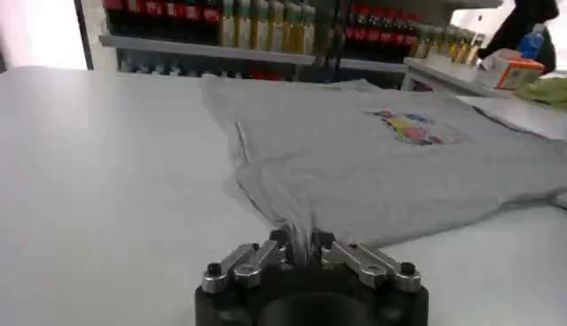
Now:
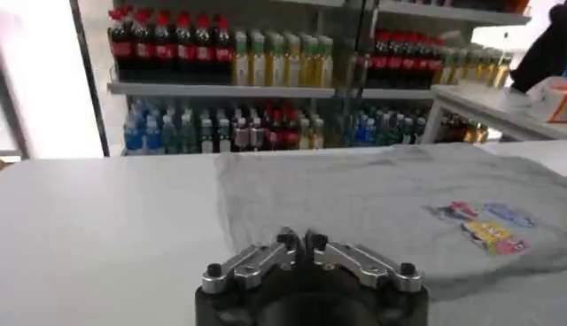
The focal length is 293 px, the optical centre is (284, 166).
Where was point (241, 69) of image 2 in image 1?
[227, 31]
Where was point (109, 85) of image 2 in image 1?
[100, 37]
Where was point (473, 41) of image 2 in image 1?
[452, 22]
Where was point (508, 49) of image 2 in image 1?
[480, 31]
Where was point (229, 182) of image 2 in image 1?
[202, 93]
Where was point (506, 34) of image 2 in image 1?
[480, 17]
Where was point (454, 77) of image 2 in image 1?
[428, 53]
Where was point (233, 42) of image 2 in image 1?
[220, 5]
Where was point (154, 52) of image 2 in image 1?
[144, 8]
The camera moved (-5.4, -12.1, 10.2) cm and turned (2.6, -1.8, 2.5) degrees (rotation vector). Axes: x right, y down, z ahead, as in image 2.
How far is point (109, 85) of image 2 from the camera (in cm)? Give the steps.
Same point in image 1: (100, 37)
Lens distortion: small
With the camera's turn undone = (100, 37) rotated by (-2.6, 1.8, -2.5) degrees = (111, 62)
Parallax in y = 62 - 85 = -23 px
Pixels from centre = 62 - 166 = -104 px
Depth = (focal length * move down - pixels from centre * move ahead) / parallax = (293 * (-12.1) - (-104) * 10.2) / (-23) = (-3545.3 - (-1060.8)) / (-23) = -2484.5 / (-23) = 108.0 cm
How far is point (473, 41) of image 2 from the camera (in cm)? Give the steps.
Same point in image 1: (452, 22)
Lens distortion: small
With the camera's turn undone = (452, 22) rotated by (-2.6, 1.8, -2.5) degrees = (454, 28)
Parallax in x = 454 - 473 = -19 px
Pixels from centre = 454 - 284 = 170 px
Depth = (focal length * move right - pixels from centre * move ahead) / parallax = (293 * (-5.4) - 170 * 10.2) / (-19) = (-1582.2 - 1734) / (-19) = -3316.2 / (-19) = 174.5 cm
